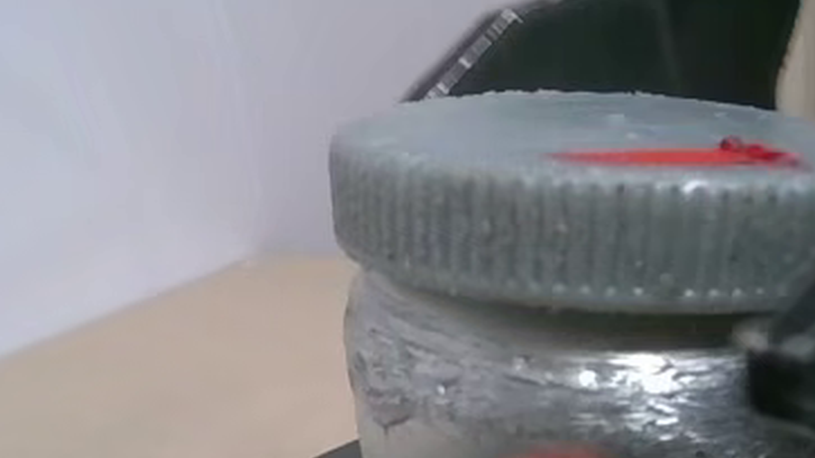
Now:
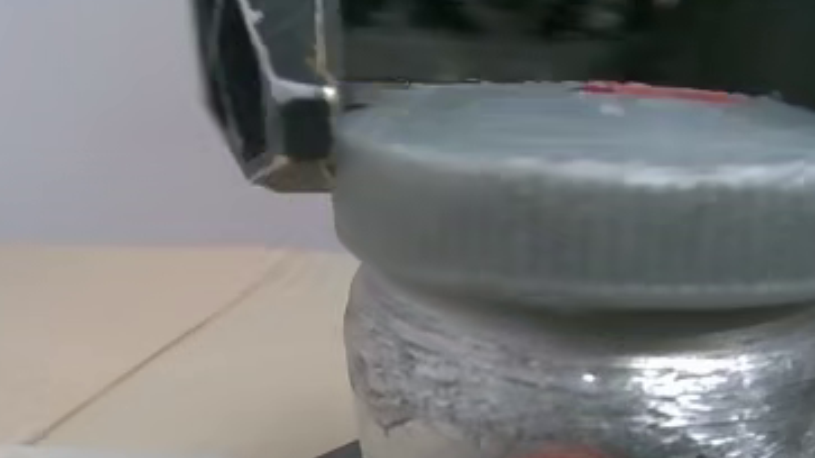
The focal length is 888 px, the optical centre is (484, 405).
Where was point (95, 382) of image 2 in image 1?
hidden
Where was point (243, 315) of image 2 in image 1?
hidden
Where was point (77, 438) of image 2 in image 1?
hidden
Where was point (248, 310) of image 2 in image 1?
hidden
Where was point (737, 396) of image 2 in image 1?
moved
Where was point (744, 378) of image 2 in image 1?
moved
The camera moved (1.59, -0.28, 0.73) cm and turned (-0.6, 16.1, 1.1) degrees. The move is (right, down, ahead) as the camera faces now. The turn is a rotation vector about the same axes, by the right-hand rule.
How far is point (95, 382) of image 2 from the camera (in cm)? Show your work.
In image 1: hidden, so can't triangulate
Depth ≈ 44.6 cm
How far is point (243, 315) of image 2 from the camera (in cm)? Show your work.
In image 1: hidden, so can't triangulate
Depth ≈ 54.3 cm
